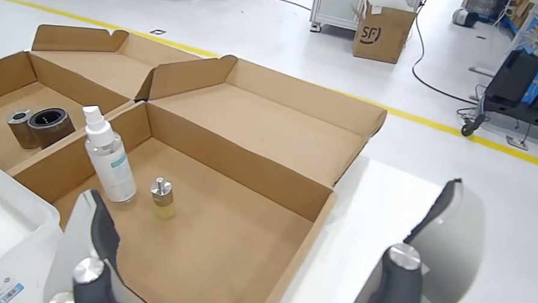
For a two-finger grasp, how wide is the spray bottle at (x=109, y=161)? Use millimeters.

40 mm.

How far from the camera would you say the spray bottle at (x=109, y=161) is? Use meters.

0.333 m.

